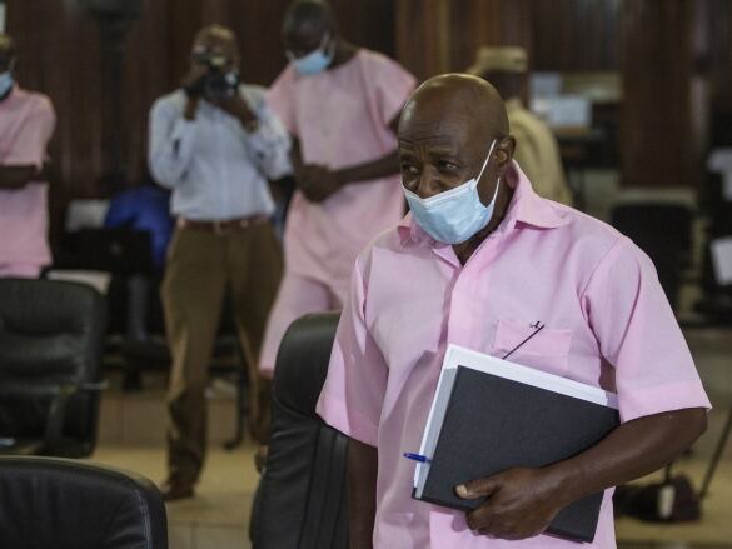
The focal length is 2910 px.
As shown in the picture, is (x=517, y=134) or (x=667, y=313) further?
(x=517, y=134)

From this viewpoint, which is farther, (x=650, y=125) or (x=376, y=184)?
(x=650, y=125)

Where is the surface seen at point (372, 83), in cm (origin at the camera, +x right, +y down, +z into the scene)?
(2, -58, 880)

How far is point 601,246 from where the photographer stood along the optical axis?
386 cm

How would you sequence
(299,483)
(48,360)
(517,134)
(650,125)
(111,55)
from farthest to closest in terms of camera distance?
(650,125)
(111,55)
(517,134)
(48,360)
(299,483)

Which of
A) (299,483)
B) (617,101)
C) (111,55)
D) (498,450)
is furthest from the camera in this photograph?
(617,101)

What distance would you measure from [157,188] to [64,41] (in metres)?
1.67

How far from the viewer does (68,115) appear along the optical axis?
15.2 metres

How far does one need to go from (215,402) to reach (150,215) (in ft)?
5.54

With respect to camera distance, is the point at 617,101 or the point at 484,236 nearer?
the point at 484,236

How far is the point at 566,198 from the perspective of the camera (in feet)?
34.1

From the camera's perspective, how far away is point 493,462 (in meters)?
3.78

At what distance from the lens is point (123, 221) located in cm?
1322

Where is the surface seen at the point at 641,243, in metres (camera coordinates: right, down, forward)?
(0.96, -0.11, 10.13)

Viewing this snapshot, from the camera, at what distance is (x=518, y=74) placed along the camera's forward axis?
10.3m

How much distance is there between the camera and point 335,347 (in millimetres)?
4250

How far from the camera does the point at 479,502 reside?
3.75m

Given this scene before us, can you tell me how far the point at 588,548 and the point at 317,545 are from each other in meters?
1.54

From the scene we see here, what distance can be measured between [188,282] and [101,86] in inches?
239

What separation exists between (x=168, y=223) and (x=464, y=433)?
9683 mm

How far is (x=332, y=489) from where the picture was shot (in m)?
5.47

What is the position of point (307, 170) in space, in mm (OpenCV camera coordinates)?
(-177, -313, 8761)

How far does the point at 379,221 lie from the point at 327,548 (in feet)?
11.8
